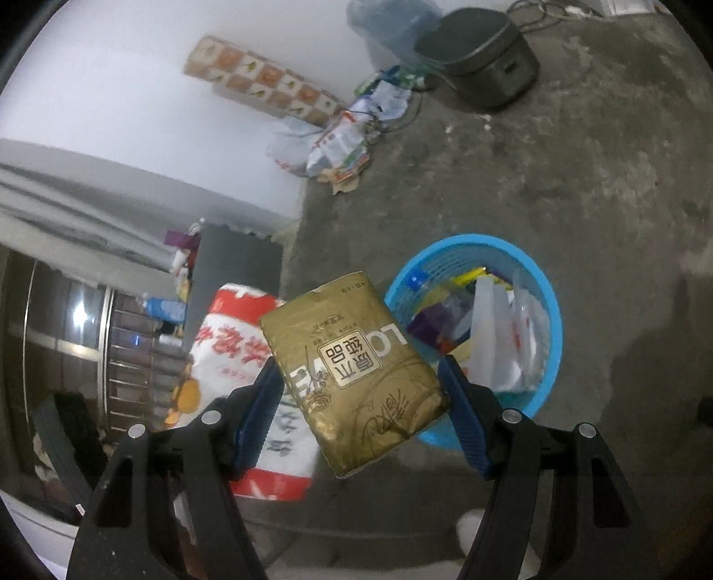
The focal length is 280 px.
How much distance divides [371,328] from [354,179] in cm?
91.4

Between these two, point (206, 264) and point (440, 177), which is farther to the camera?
point (206, 264)

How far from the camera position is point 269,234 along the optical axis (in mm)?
1347

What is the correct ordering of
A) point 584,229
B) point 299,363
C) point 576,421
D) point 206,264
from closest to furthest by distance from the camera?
point 299,363 → point 576,421 → point 584,229 → point 206,264

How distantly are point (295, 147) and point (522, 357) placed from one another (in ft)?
3.92

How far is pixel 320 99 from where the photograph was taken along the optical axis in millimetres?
1021

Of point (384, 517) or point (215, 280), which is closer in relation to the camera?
point (384, 517)

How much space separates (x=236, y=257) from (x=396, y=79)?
98.2 cm

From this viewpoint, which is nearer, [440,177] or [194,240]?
[440,177]

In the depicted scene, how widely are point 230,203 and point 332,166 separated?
1.611 feet

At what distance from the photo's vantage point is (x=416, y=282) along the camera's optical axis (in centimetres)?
37.1

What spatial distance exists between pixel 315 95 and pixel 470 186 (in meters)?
0.89

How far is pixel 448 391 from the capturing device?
0.324ft

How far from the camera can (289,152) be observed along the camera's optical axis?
3.644 feet

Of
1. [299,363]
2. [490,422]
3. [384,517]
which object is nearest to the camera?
[490,422]

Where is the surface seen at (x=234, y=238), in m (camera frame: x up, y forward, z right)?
(0.228, 1.133, -0.544)

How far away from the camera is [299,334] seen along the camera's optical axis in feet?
0.36

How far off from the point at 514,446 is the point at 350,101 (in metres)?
1.42

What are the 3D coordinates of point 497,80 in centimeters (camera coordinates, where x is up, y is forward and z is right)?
(46.7, 42.0, 30.6)

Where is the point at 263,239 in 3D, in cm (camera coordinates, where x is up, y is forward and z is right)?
(23.9, 124.1, -43.9)

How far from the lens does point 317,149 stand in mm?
1030

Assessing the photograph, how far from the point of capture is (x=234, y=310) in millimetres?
220

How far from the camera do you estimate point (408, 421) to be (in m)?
0.09
